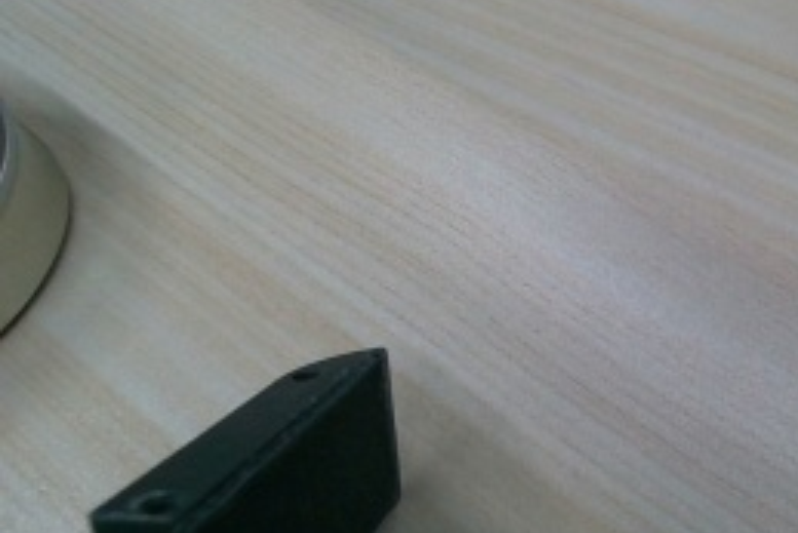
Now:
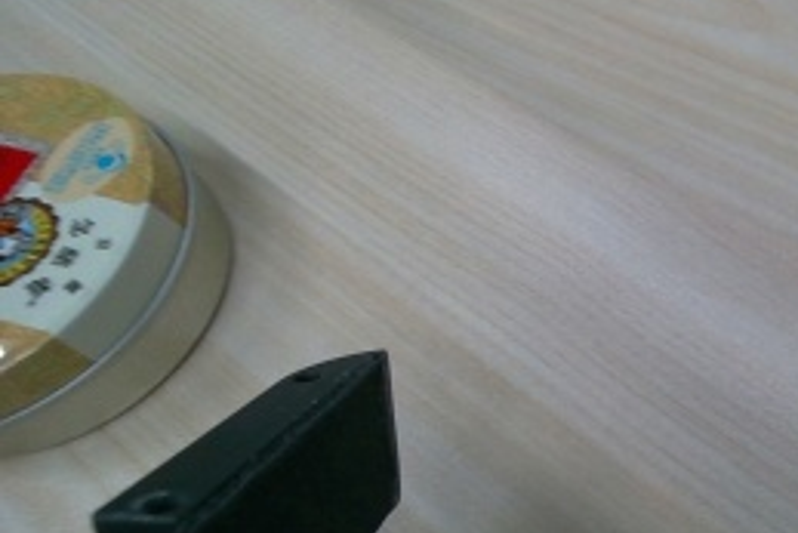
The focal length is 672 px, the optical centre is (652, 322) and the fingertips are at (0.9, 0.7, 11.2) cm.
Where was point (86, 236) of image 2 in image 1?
out of view
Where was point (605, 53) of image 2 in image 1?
[518, 14]
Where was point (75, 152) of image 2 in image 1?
out of view
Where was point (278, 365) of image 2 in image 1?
[114, 348]
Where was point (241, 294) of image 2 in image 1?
[77, 267]
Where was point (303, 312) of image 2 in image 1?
[150, 288]
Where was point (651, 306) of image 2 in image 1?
[556, 278]
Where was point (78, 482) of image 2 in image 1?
out of view
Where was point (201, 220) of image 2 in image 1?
[20, 177]
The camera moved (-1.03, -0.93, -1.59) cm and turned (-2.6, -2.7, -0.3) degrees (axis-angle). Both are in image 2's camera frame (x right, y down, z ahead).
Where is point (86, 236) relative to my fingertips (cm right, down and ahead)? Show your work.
In image 1: out of view, so can't triangulate
Depth by eye ≈ 11.1 cm
Right of the camera = (x - centre x) × depth / focal length = (86 - 652) × 11.1 / 672 = -9.3 cm
Down from the camera = (y - centre y) × depth / focal length = (236 - 322) × 11.1 / 672 = -1.4 cm
Offset = (right, down, depth) - fingertips = (-9.3, -1.4, 11.1) - (0.9, 0.7, 11.2) = (-10.2, -2.1, -0.1) cm
Would the fingertips close on that exact spot? no
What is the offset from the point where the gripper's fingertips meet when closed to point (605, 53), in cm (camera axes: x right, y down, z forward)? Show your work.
In image 1: (518, 14)
Lens distortion: small
With the camera's turn undone = (518, 14) rotated by (2.6, 2.7, 0.3) degrees = (550, -22)
Shift in y = -22 - 53 = -75 px
Pixels from centre = -22 - 322 = -344 px
Depth = (focal length × move down - pixels from centre × move ahead) / shift = (672 × (-0.93) - (-344) × (-1.59)) / (-75) = (-624.96 - 546.96) / (-75) = -1171.92 / (-75) = 15.6 cm
Right of the camera = (x - centre x) × depth / focal length = (605 - 652) × 15.6 / 672 = -1.1 cm
Down from the camera = (y - centre y) × depth / focal length = (53 - 322) × 15.6 / 672 = -6.2 cm
Offset = (right, down, depth) - fingertips = (-1.1, -6.2, 15.6) - (0.9, 0.7, 11.2) = (-2.0, -6.9, 4.4) cm
Would the fingertips close on that exact spot? no
